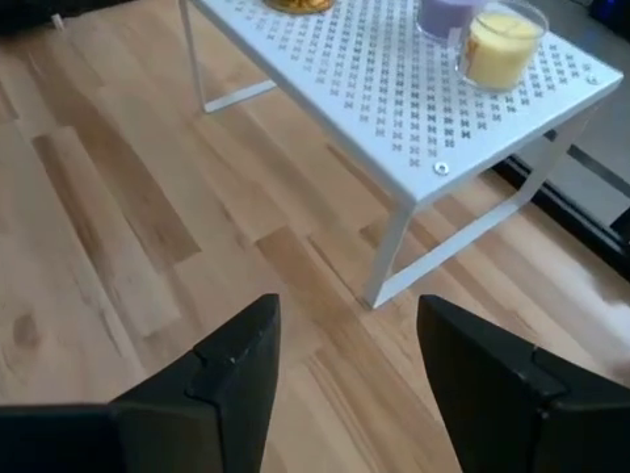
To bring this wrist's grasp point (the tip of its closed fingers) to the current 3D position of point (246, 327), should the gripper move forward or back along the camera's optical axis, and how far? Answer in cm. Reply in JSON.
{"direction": "back", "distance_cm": 2.5}

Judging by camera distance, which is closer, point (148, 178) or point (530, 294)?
point (530, 294)

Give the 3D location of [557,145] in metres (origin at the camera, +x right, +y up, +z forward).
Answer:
(0.225, 0.085, 0.393)

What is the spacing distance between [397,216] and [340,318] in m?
0.132

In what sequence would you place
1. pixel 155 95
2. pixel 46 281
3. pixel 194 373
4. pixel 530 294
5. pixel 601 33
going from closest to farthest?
pixel 194 373 < pixel 46 281 < pixel 530 294 < pixel 155 95 < pixel 601 33

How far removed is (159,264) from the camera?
0.383 m

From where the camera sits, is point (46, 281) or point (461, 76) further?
point (46, 281)

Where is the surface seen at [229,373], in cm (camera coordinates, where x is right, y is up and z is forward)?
(-1.3, -2.1, 6.5)

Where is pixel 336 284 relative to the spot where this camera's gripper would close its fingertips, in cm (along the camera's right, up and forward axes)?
(0.9, -2.4, 27.6)

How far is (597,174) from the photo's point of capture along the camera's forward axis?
1718mm

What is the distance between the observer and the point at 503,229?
436 mm

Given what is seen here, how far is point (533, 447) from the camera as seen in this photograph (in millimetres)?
61

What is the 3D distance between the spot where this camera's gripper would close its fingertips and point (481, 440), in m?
0.043

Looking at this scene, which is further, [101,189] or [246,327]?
[101,189]

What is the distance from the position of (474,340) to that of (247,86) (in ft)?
1.705

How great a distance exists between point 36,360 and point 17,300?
61mm

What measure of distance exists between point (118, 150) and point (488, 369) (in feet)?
1.547

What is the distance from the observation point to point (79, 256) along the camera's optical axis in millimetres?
382

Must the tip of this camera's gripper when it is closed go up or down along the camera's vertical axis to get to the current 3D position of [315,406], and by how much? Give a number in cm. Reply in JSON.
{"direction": "down", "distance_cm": 11.1}

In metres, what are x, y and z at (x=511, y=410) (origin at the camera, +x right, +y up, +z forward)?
(0.031, -0.027, 0.066)

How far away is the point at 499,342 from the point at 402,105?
0.791ft

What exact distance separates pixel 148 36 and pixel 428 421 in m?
0.589

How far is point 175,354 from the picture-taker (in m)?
0.339

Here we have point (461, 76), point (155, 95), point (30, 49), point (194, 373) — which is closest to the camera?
point (194, 373)

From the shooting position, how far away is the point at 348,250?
0.408 meters

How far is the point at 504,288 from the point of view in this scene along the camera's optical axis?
0.396 metres

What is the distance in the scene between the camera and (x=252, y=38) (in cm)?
32.4
